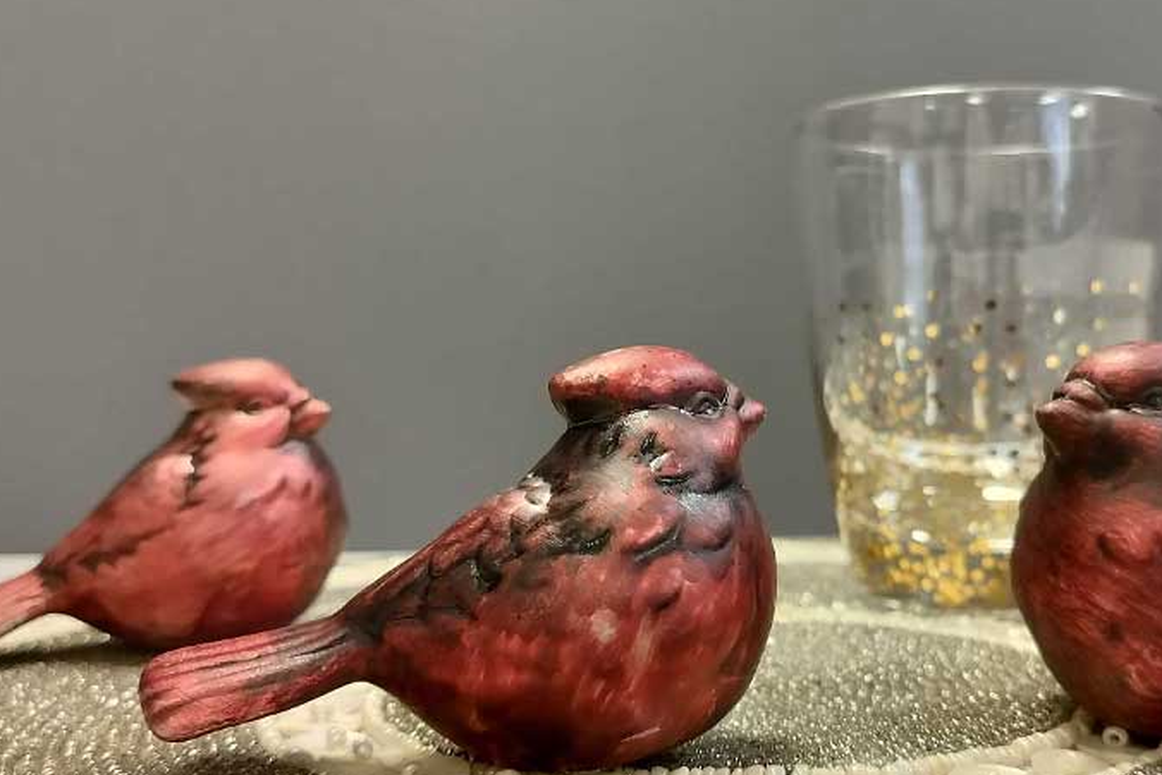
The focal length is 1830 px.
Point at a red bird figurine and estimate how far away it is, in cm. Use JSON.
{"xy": [547, 590], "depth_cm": 28.4}
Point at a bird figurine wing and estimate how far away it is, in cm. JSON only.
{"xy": [128, 514], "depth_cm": 35.7}
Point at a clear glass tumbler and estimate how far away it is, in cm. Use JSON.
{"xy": [966, 305], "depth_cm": 41.4}
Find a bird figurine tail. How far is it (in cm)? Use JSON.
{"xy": [250, 676], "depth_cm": 29.3}
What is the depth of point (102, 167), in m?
0.502
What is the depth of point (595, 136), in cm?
50.1
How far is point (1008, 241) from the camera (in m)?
0.412
